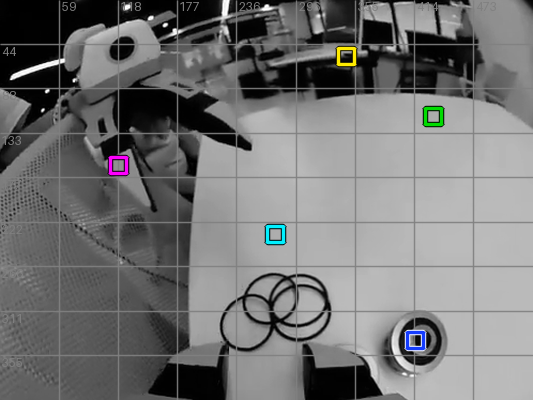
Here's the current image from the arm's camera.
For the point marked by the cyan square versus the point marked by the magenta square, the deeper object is the point marked by the cyan square.
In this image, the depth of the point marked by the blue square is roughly 9 centimetres.
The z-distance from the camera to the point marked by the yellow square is 46 centimetres.
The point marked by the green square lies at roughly 37 centimetres from the camera.
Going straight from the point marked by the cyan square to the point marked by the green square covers 45 centimetres.
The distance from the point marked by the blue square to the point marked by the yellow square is 59 centimetres.
